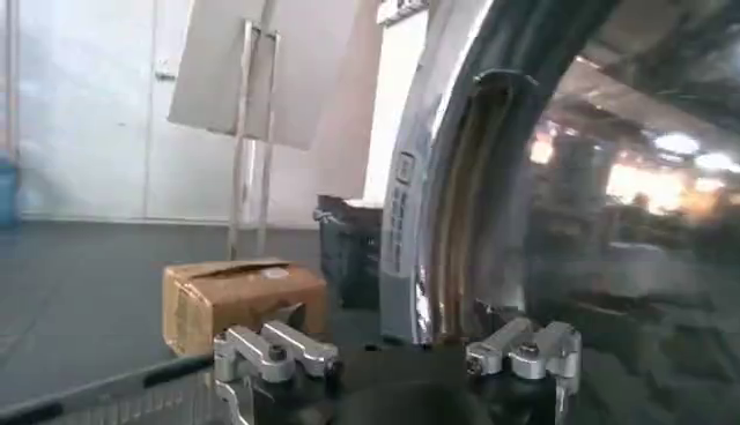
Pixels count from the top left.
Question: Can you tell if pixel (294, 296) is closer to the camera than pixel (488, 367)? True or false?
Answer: False

